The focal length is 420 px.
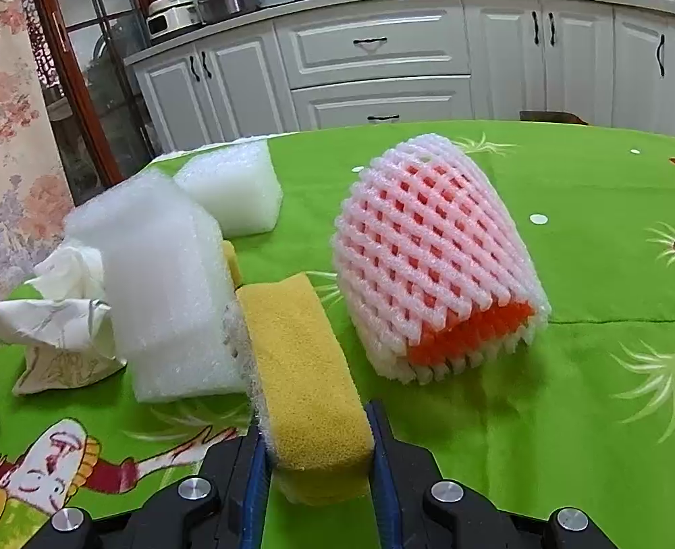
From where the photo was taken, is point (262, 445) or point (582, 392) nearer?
point (262, 445)

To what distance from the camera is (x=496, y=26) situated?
4.111ft

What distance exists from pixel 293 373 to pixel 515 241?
106mm

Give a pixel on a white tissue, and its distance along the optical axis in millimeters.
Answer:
(69, 269), 215 millimeters

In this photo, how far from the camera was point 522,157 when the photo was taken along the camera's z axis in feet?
1.04

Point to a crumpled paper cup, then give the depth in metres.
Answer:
[56, 344], 0.176 metres

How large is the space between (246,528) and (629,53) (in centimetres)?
163.8

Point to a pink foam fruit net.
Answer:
(434, 263)

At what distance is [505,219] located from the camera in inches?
6.37

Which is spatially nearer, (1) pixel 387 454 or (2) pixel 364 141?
(1) pixel 387 454

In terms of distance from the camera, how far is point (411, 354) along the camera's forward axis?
148mm

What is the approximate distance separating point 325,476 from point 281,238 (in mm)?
203

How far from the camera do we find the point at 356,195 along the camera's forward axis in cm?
16.2

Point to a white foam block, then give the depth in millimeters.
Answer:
[171,296], 157 millimeters

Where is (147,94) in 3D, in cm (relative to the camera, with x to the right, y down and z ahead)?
(-90.8, -89.9, 175.3)

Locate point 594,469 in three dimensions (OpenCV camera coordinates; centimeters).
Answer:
(9.4, 6.7, 11.7)

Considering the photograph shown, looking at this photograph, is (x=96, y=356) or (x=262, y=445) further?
(x=96, y=356)

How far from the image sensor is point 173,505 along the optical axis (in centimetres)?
6.6

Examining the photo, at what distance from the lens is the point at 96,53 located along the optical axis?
5.485 ft

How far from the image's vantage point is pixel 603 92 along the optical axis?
125.5 centimetres

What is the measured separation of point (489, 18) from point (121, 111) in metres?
1.82

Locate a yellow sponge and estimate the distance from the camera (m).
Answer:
[299,377], 0.102 m
